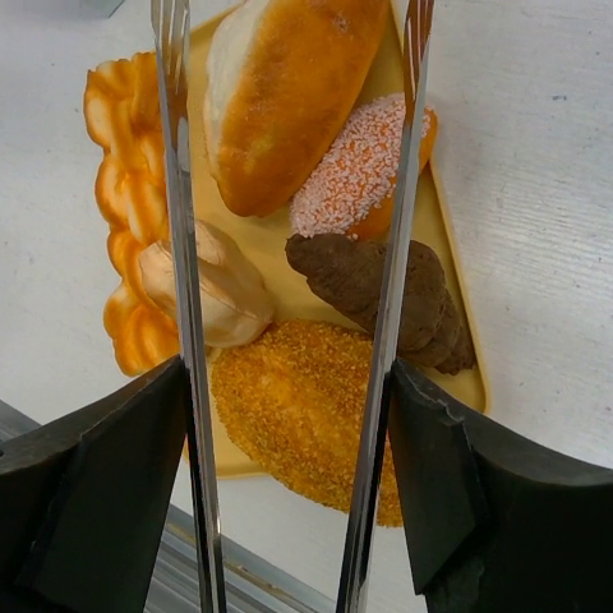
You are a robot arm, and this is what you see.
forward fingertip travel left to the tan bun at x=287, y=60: 6.3 inches.
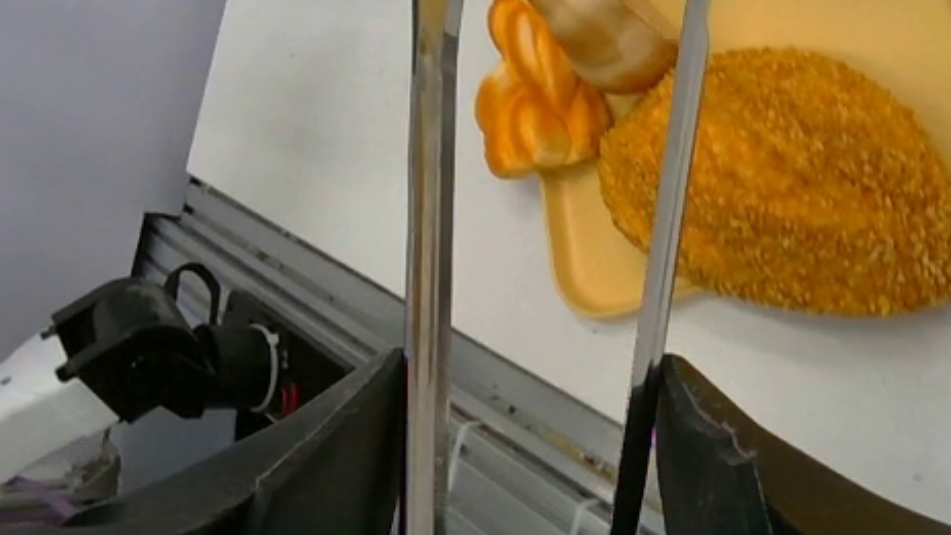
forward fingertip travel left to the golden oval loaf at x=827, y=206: 4.4 inches.
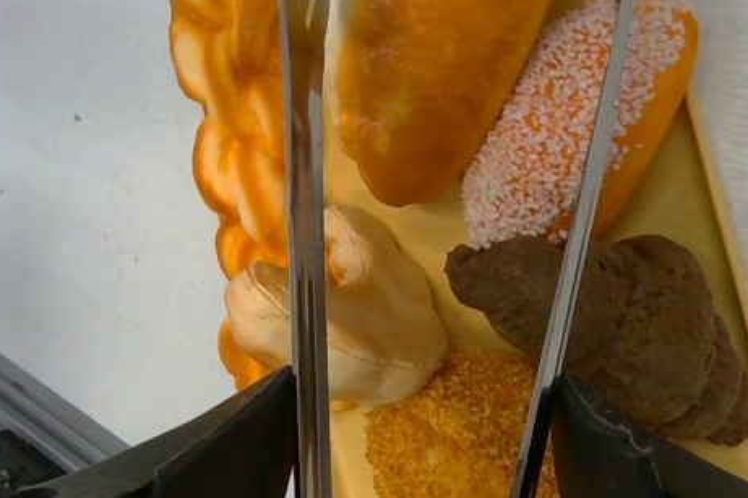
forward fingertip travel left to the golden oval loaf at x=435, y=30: 3.8 inches.
